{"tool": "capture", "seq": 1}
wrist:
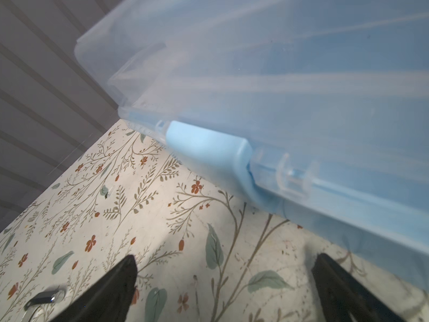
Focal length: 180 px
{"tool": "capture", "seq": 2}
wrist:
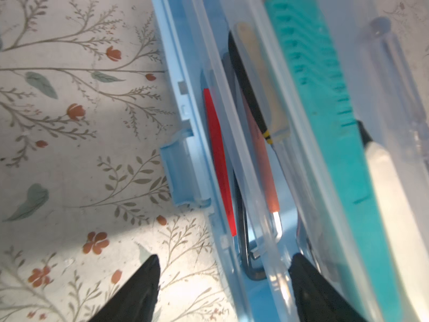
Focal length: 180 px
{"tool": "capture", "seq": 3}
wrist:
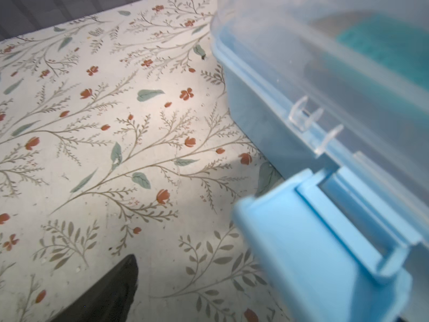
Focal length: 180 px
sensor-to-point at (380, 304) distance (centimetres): 5.8
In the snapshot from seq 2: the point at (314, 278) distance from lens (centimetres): 7.2
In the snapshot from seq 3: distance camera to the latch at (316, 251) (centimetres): 6.9
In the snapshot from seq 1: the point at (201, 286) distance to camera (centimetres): 12.7
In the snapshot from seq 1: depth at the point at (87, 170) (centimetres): 33.3
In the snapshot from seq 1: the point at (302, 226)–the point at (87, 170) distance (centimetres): 35.6
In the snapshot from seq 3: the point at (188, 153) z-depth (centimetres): 17.1
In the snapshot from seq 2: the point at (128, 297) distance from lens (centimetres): 6.8
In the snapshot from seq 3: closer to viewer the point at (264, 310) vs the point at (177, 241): point at (264, 310)
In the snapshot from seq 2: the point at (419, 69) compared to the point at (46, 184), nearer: point at (46, 184)
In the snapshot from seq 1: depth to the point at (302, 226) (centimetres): 11.2
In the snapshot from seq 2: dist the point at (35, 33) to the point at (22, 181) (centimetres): 10.1
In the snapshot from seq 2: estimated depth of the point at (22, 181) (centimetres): 13.4
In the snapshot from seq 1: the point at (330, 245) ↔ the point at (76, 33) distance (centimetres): 48.3
